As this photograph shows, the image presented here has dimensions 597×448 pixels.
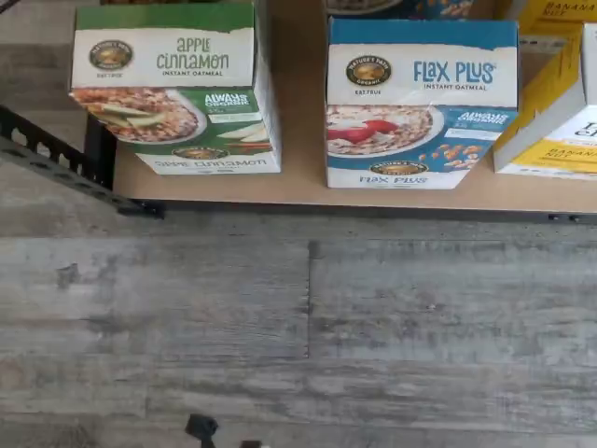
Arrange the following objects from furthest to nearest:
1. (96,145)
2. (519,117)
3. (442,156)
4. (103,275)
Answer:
(103,275) > (96,145) > (519,117) > (442,156)

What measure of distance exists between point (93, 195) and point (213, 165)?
12.2cm

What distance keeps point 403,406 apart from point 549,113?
34.3 cm

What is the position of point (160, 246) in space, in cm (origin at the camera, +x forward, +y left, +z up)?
(64.9, 16.8, -1.4)

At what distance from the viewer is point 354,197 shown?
564 mm

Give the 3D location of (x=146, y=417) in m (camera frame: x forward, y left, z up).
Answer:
(0.627, 0.177, -0.203)

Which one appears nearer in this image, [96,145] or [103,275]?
[96,145]

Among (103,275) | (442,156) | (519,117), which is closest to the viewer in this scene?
(442,156)

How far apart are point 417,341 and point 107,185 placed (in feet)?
1.198

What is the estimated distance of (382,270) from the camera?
629 millimetres

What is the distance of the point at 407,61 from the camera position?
367mm

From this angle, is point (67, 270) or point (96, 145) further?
point (67, 270)

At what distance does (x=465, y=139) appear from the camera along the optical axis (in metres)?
0.415

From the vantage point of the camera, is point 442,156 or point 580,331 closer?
point 442,156

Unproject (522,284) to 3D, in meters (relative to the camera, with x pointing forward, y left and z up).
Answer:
(0.619, -0.237, -0.054)

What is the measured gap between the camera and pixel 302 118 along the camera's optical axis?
1.890 ft

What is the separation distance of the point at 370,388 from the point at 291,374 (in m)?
0.088

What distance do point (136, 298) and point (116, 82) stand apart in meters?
0.326

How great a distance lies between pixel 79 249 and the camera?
2.148 ft

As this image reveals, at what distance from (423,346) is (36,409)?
0.437 metres

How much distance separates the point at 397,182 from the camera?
52.6 cm

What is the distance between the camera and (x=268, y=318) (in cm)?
63.0

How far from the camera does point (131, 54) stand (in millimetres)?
378
